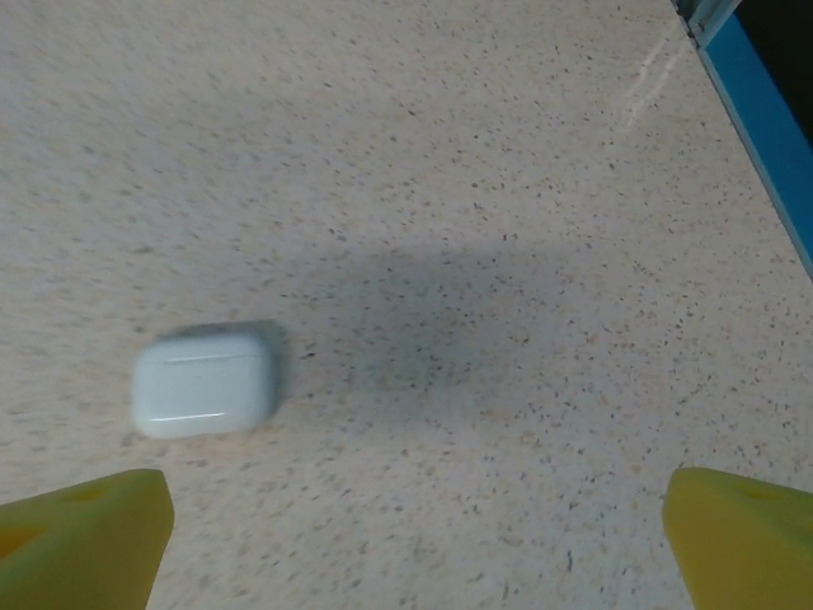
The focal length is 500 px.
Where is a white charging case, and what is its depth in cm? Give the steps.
Position in the image: (203, 379)
Edge pixels: (133, 386), (286, 373)
Size in pixels = sqrt((286 - 133)^2 + (386 - 373)^2) = 154 px
Physical size ≈ 6.5 cm
Depth = focal length * physical size / size in pixels = 500 * 6.5 / 154 = 21.1 cm
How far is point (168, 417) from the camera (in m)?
0.203
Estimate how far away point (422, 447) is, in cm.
23.3
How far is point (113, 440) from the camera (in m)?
0.215
